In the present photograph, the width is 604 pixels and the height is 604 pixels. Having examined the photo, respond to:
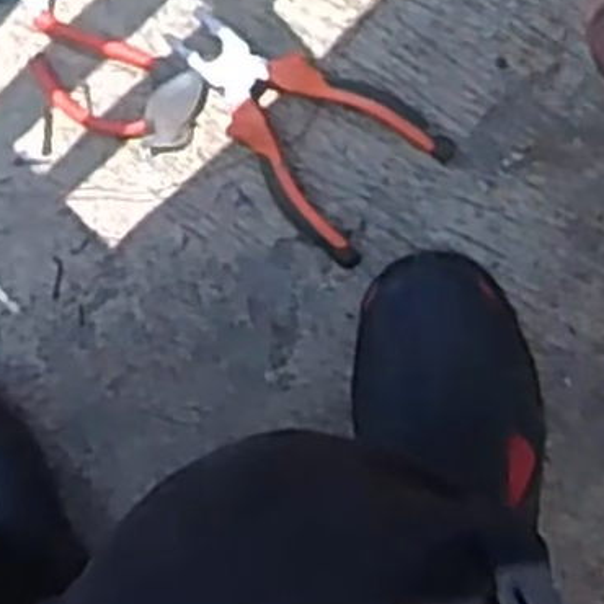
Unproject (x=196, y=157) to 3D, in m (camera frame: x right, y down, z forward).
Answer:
(-0.057, -0.078, 0.679)

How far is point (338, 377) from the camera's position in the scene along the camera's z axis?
0.697 metres

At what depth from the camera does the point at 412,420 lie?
660mm

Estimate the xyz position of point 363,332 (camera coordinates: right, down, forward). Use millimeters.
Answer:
(33, 16, 676)

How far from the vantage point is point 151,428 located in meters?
0.702

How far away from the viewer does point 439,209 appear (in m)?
0.685

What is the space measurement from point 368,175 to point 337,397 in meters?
0.123

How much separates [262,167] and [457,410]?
16.6cm

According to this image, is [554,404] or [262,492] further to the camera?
[554,404]

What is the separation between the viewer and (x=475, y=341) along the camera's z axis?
66.2 cm

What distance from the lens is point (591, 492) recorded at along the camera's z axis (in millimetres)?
710

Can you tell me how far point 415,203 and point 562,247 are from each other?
0.279ft

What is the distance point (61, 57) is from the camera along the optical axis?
670 millimetres

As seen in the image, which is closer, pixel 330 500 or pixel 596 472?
pixel 330 500

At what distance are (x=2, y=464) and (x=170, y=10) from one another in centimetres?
25.7

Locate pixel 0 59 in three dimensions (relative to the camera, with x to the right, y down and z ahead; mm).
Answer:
(-160, -129, 670)

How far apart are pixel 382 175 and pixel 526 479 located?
7.04 inches

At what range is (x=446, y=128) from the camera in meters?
0.680

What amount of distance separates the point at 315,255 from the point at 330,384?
0.072 m

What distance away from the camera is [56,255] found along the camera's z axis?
687 millimetres
